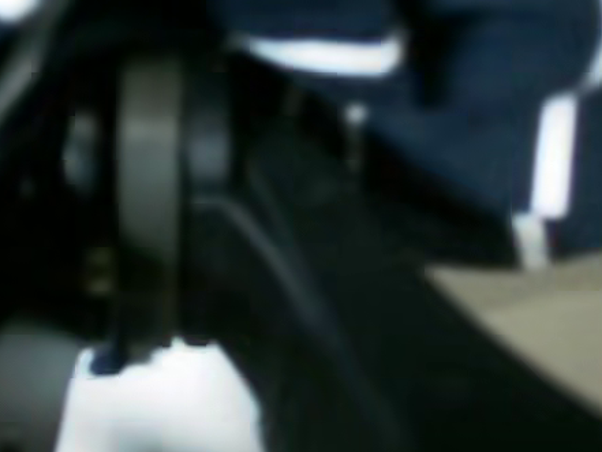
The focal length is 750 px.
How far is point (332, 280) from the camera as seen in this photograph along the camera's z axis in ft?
0.24

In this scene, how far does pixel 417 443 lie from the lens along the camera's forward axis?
0.188ft

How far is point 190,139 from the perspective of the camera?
88 mm

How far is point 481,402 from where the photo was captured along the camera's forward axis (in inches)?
2.44
